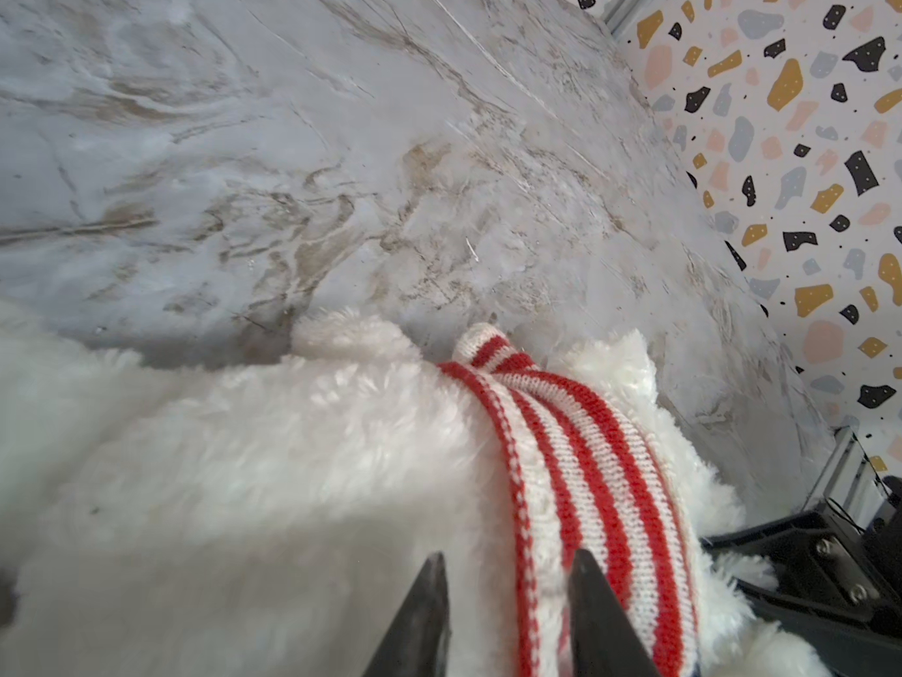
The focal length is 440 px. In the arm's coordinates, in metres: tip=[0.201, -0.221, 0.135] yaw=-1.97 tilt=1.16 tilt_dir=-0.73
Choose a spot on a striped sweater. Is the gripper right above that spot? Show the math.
Striped sweater: pixel (588, 491)
Where the gripper would land: (460, 592)
Offset right in the image: about 0.036 m
Offset up in the image: about 0.025 m
Image right, in the arm's axes = (cos(yaw), sin(yaw)) = (cos(-1.97), sin(-1.97)) = (-0.389, -0.921)
Image up, in the arm's axes = (-sin(yaw), cos(yaw)) = (0.921, -0.389)
Move = offset right * image right + offset up * image up = 0.036 * (-0.389, -0.921) + 0.025 * (0.921, -0.389) = (0.009, -0.043) m
New position = tip + move = (0.201, -0.221) + (0.009, -0.043) = (0.210, -0.264) m
Distance to move = sqrt(0.009^2 + (-0.043)^2) = 0.044 m
Lined up (within 0.02 m)? 0.044 >= 0.02, so no
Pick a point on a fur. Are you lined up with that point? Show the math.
Fur: pixel (210, 520)
Where the gripper would land: (460, 592)
Offset right in the image: about -0.053 m
Offset up in the image: about 0.013 m
Image right, in the arm's axes = (cos(yaw), sin(yaw)) = (cos(-1.97), sin(-1.97)) = (-0.389, -0.921)
Image up, in the arm's axes = (-sin(yaw), cos(yaw)) = (0.921, -0.389)
Move = offset right * image right + offset up * image up = -0.053 * (-0.389, -0.921) + 0.013 * (0.921, -0.389) = (0.033, 0.044) m
New position = tip + move = (0.201, -0.221) + (0.033, 0.044) = (0.234, -0.177) m
Distance to move = sqrt(0.033^2 + 0.044^2) = 0.055 m
Lined up (within 0.02 m)? 0.055 >= 0.02, so no
